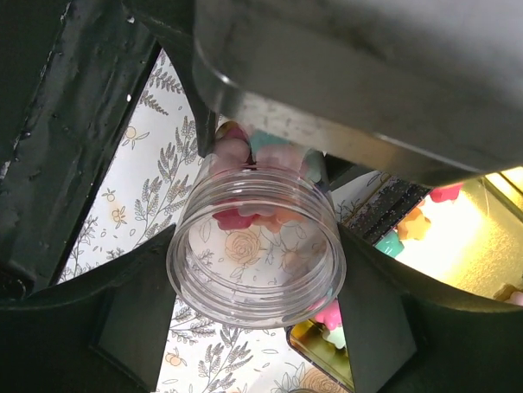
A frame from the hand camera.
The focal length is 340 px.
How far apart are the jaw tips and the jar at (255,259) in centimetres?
1.2 centimeters.
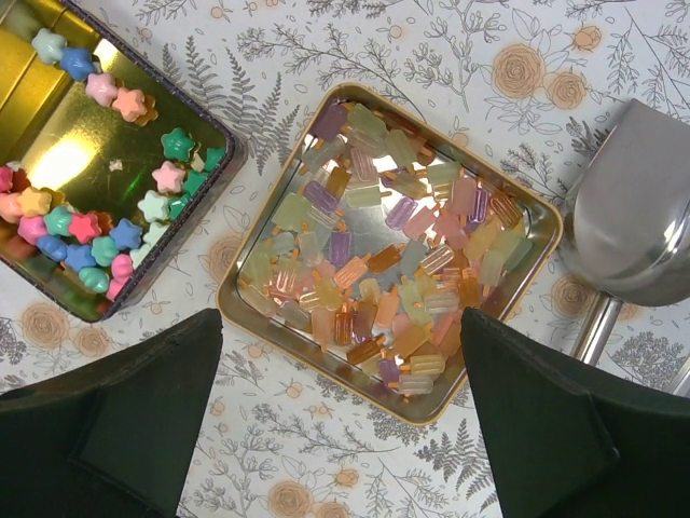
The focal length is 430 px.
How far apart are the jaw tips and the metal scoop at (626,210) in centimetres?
28.4 centimeters.
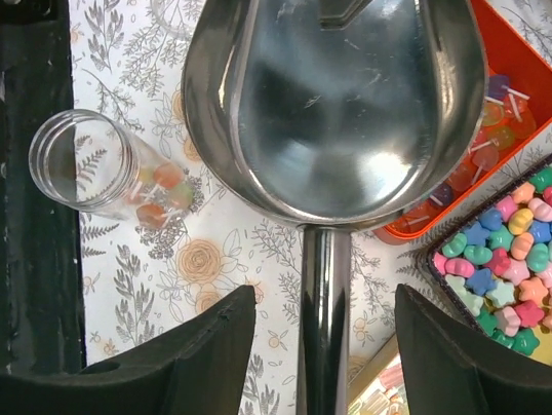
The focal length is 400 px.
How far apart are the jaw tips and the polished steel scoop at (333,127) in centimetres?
7.1 centimeters.
